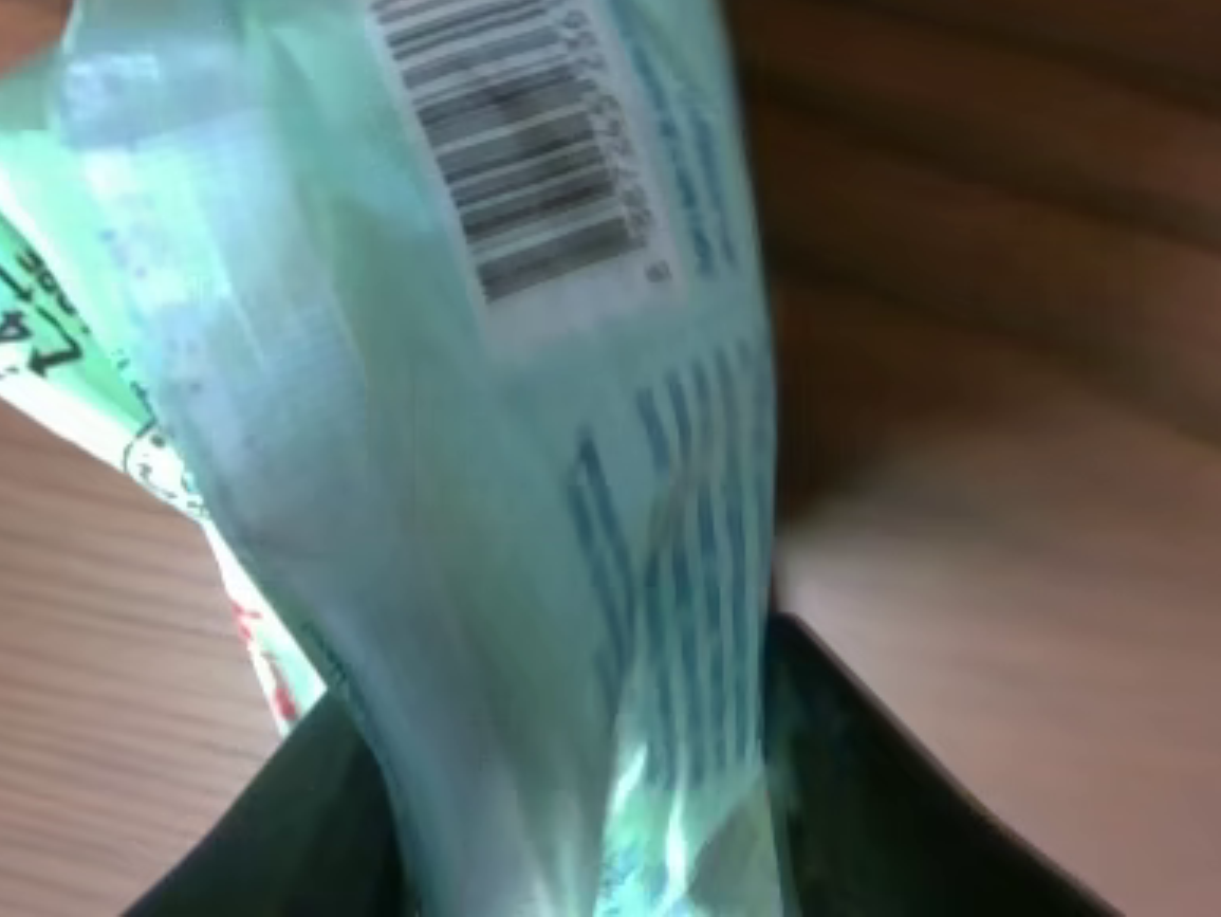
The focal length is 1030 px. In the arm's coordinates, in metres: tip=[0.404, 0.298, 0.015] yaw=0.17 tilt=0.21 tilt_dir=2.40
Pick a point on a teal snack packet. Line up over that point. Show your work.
Teal snack packet: at (325, 236)
Where the gripper would land: (556, 718)
Gap right in the image: about -0.012 m
Gap up in the image: about 0.048 m
Image right, in the arm's axes = (cos(yaw), sin(yaw)) = (cos(0.17), sin(0.17)) = (0.986, 0.169)
Image up, in the arm's axes = (-sin(yaw), cos(yaw)) = (-0.169, 0.986)
Move = gap right * image right + gap up * image up = -0.012 * (0.986, 0.169) + 0.048 * (-0.169, 0.986) = (-0.020, 0.045) m
New position = tip + move = (0.404, 0.298) + (-0.020, 0.045) = (0.384, 0.343) m
Length of the move = sqrt((-0.020)^2 + 0.045^2) = 0.049 m
Lined up before the move (within 0.02 m)? 0.049 >= 0.02, so no
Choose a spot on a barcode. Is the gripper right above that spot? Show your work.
Barcode: at (509, 125)
Where the gripper would land: (556, 718)
Gap right in the image: about -0.002 m
Gap up in the image: about 0.054 m
Image right, in the arm's axes = (cos(yaw), sin(yaw)) = (cos(0.17), sin(0.17)) = (0.986, 0.169)
Image up, in the arm's axes = (-sin(yaw), cos(yaw)) = (-0.169, 0.986)
Move = gap right * image right + gap up * image up = -0.002 * (0.986, 0.169) + 0.054 * (-0.169, 0.986) = (-0.011, 0.053) m
New position = tip + move = (0.404, 0.298) + (-0.011, 0.053) = (0.393, 0.351) m
Length of the move = sqrt((-0.011)^2 + 0.053^2) = 0.054 m
Lined up (within 0.02 m)? 0.054 >= 0.02, so no
